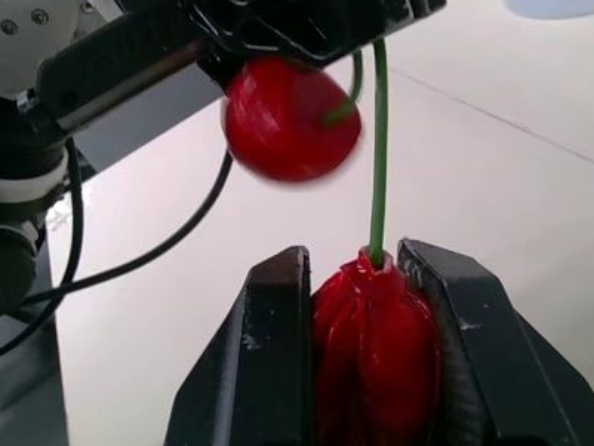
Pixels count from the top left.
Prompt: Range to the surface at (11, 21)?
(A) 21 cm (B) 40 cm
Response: (A)

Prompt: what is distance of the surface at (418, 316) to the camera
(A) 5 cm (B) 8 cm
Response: (B)

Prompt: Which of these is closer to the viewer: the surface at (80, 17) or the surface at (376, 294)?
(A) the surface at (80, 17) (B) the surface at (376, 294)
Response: (B)

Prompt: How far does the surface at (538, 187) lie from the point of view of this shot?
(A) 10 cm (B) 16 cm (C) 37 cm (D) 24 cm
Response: (C)

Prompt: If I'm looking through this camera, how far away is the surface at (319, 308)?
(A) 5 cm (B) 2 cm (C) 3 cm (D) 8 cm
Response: (D)

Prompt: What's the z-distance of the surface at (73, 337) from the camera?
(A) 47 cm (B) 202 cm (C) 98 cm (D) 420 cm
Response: (A)

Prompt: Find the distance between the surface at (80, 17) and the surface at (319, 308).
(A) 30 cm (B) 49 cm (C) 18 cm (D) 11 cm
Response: (C)

